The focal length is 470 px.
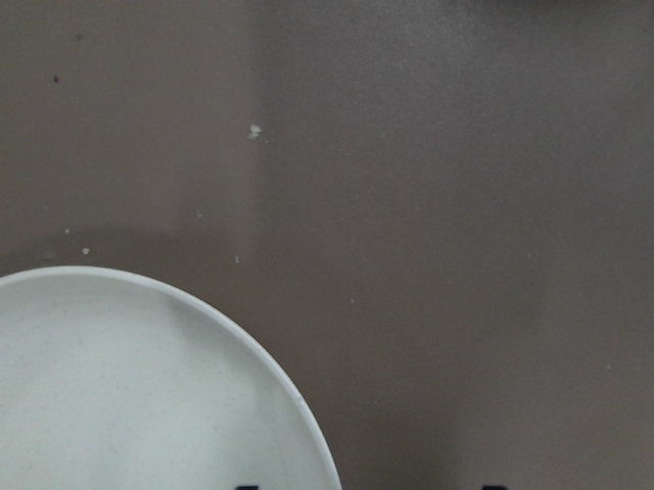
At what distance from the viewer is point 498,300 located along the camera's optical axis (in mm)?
187

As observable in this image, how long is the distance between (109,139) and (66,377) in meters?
0.10

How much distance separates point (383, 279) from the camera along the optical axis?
0.19 metres

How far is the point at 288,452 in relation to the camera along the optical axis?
188 mm

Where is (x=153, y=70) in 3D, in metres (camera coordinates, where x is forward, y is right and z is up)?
(0.197, -0.073, 0.072)

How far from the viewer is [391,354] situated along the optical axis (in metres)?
0.19

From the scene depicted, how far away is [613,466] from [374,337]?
0.348ft

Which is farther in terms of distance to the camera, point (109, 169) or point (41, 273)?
point (109, 169)

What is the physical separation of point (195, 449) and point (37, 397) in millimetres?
74

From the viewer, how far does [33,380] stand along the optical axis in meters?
0.21

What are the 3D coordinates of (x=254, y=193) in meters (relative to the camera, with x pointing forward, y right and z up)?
(0.195, -0.030, 0.021)

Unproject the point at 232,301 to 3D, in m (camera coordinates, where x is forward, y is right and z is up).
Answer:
(0.199, -0.040, -0.025)

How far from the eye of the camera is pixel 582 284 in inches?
7.22

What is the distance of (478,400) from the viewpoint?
0.19 meters

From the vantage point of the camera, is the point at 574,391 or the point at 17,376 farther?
the point at 17,376

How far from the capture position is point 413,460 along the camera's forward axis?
7.60 inches

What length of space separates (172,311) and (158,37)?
113mm

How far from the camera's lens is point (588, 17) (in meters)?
0.18

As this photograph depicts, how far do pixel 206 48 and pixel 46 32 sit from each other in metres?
0.07

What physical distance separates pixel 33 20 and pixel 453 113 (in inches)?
7.14

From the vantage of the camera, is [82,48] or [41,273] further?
[82,48]
